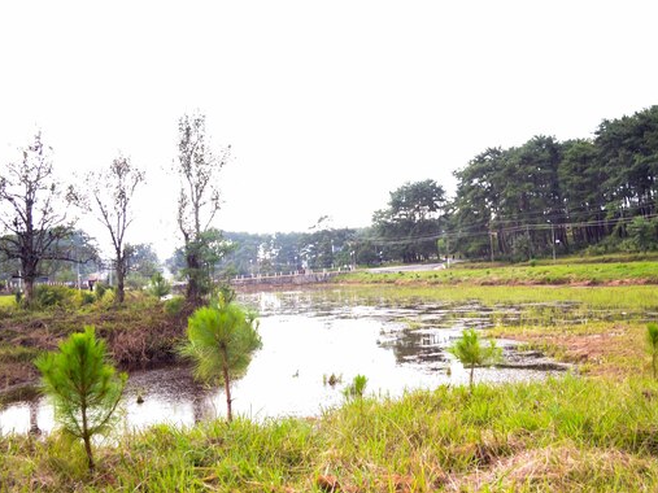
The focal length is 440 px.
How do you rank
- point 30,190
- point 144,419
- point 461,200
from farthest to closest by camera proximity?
point 461,200, point 30,190, point 144,419

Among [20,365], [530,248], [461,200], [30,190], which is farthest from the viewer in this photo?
[461,200]

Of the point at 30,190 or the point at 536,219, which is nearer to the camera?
the point at 30,190

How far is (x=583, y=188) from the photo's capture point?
48561 mm

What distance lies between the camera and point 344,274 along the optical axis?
2504 inches

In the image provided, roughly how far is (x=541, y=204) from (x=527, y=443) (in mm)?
54650

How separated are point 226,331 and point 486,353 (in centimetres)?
318

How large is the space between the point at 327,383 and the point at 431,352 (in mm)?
3550

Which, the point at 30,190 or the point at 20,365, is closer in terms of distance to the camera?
the point at 20,365

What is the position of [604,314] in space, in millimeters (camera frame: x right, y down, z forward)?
(9489, 2353, 14568)

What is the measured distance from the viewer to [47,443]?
3.94m

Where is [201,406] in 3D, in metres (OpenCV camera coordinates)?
(-2.04, 2.59, 7.12)

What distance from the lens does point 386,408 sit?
4448 mm

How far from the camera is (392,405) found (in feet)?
15.0

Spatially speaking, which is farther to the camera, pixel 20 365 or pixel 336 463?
pixel 20 365

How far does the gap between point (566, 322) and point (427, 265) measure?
5173 centimetres

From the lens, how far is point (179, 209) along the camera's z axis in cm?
2077

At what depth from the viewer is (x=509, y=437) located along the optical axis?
3.07 meters

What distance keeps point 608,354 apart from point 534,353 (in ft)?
5.02

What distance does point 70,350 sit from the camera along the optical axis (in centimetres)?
307

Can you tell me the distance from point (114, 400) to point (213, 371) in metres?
1.64

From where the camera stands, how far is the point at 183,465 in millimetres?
2994

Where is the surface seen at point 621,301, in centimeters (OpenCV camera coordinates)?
(1232, 233, 1780)
